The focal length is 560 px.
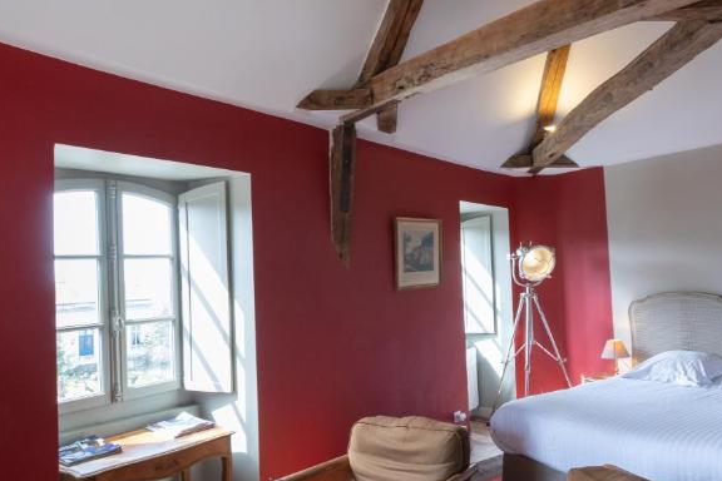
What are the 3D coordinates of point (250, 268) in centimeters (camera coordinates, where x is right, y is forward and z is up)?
(-65, 344, -17)

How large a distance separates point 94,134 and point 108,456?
1625mm

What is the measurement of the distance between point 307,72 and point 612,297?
143 inches

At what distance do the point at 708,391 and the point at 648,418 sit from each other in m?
0.97

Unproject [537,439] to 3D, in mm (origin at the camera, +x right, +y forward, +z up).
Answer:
(1124, 3380, -1258)

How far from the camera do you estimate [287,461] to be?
11.5 ft

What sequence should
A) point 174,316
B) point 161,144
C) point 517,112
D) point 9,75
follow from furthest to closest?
point 517,112 → point 174,316 → point 161,144 → point 9,75

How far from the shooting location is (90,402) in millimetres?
3367

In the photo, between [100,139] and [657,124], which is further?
[657,124]

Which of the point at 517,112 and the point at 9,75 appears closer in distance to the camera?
the point at 9,75

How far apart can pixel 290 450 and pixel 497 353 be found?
3.17 meters

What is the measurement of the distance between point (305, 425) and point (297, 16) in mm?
2438

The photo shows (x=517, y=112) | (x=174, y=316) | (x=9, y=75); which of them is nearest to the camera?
(x=9, y=75)

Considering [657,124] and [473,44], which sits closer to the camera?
[473,44]

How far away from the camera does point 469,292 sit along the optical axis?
247 inches

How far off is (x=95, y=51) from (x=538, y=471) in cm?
343

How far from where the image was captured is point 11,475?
250 cm

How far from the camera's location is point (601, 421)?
125 inches

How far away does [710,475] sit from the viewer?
257cm

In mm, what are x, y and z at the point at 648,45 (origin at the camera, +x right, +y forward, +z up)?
(2000, 3699, 1348)

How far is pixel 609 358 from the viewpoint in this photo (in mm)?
4959

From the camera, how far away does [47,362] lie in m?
2.64

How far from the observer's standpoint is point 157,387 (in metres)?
3.67
